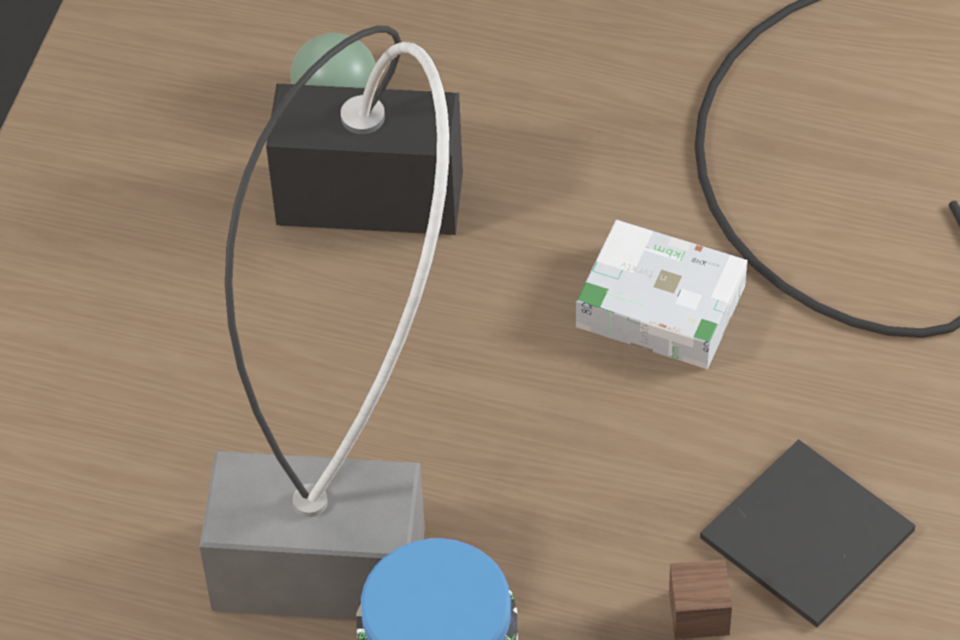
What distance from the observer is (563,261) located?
74.51 inches

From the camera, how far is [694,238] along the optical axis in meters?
1.901

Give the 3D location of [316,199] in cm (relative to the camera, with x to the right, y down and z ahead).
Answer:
(-10.3, -7.6, 188.7)

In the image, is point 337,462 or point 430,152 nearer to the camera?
point 337,462

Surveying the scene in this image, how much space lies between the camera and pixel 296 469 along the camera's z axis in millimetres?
1717

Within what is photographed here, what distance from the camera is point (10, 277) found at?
6.219 ft

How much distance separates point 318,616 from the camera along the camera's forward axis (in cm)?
174.2

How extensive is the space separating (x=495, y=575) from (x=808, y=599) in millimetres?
213

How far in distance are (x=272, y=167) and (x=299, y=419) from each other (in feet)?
0.527

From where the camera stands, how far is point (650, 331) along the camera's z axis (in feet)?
6.014

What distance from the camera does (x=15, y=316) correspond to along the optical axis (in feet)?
6.160

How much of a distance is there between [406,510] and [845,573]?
0.859 ft

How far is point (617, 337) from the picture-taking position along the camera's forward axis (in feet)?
6.077

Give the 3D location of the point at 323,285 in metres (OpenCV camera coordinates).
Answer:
(-0.098, -0.022, 1.886)

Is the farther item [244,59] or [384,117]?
[244,59]

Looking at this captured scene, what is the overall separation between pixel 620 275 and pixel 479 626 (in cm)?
31.9

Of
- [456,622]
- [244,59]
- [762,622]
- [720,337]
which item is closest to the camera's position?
[456,622]
